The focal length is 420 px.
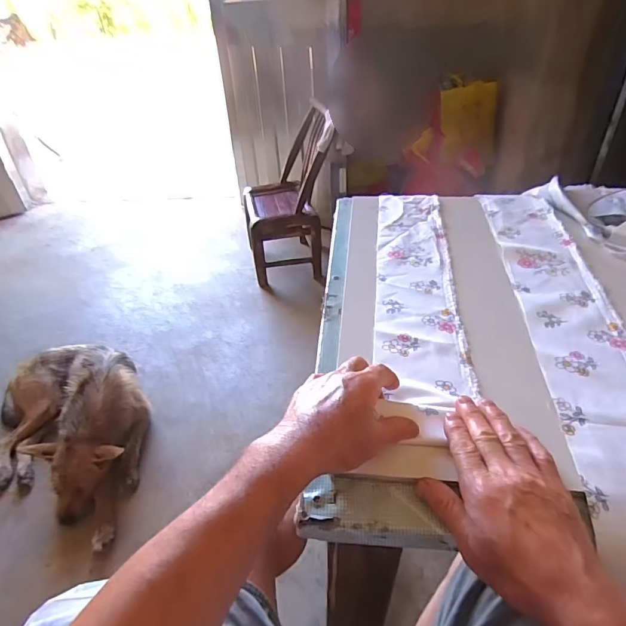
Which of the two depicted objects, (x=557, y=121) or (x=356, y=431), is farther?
(x=557, y=121)

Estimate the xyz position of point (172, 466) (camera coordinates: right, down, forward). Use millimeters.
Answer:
(-384, 420, 1151)

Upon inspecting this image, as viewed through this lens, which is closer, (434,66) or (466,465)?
(466,465)

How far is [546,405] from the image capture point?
0.418 m

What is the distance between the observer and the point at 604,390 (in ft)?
1.405

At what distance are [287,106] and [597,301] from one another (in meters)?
1.676

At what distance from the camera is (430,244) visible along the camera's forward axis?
0.667m

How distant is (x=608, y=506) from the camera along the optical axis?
33.8cm

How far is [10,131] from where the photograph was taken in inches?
86.03

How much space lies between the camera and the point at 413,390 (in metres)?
0.431

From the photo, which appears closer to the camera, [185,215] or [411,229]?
[411,229]

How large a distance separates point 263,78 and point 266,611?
1951 mm

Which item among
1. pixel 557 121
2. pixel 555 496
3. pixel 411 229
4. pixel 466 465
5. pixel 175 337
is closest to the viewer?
pixel 555 496

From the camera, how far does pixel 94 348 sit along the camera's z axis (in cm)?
126.7

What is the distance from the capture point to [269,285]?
1.724 meters

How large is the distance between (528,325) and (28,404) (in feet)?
4.153

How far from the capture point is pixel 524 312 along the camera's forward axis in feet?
1.727

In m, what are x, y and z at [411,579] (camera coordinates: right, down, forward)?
(0.201, 0.540, 0.852)

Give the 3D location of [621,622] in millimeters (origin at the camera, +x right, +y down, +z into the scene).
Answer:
(179, 179, 243)

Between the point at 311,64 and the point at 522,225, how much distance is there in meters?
1.386

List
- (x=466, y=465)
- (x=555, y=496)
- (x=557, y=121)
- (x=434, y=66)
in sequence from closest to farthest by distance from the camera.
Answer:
1. (x=555, y=496)
2. (x=466, y=465)
3. (x=557, y=121)
4. (x=434, y=66)

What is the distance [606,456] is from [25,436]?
1292mm

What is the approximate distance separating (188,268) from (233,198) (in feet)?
2.560
